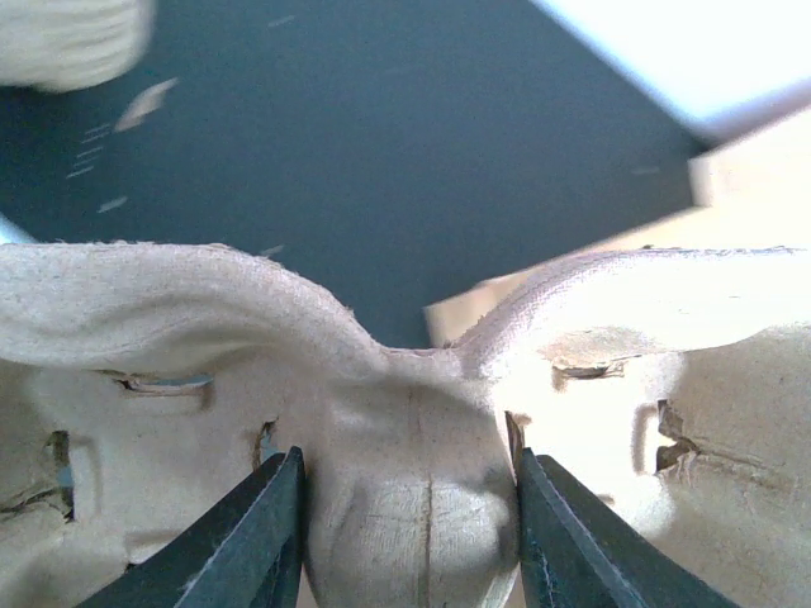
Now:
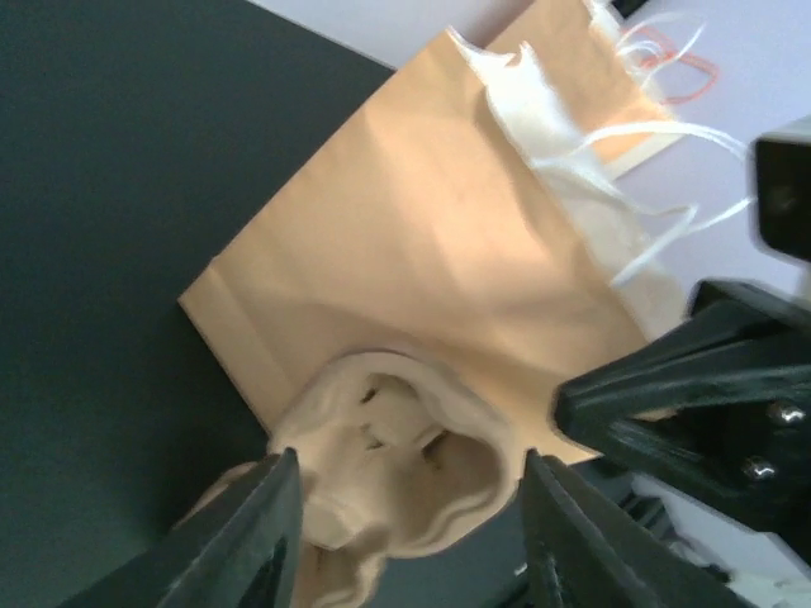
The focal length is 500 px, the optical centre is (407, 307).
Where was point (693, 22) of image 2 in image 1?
out of view
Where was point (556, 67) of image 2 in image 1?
out of view
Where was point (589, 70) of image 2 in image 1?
out of view
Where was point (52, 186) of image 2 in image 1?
[356, 160]
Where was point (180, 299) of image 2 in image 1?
[434, 305]
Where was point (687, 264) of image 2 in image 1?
out of view
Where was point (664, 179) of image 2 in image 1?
out of view
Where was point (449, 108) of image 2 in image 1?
out of view
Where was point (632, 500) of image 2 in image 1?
out of view
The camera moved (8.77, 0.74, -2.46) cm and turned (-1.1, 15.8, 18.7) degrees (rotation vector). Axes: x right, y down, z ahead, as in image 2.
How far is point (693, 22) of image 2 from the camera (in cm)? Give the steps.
In image 1: out of view, so can't triangulate
Depth ≈ 73.1 cm
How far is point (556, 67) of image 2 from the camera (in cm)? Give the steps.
In image 1: out of view, so can't triangulate
Depth ≈ 63.3 cm
